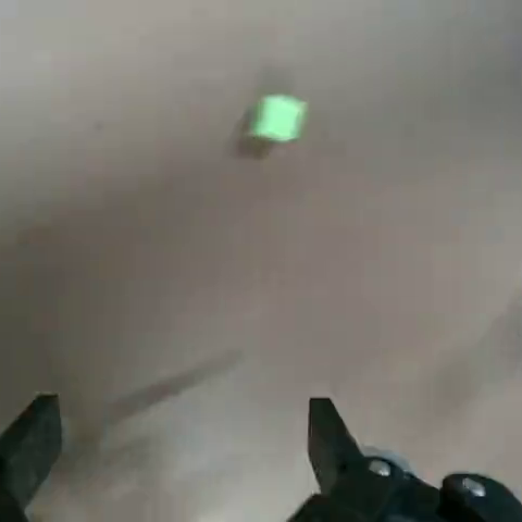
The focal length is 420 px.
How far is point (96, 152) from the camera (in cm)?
22.9
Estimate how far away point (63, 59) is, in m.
0.214
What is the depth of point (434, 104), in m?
0.267
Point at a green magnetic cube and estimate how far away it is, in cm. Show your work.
Position in the image: (278, 122)
Endpoints: (273, 141), (284, 94)
Size in the image = √((284 - 273)² + (141 - 94)²) = 48 px
Real size ≈ 2.5 cm
Depth = focal length · real size / size in the image = 420 · 2.5 / 48 = 21.9 cm
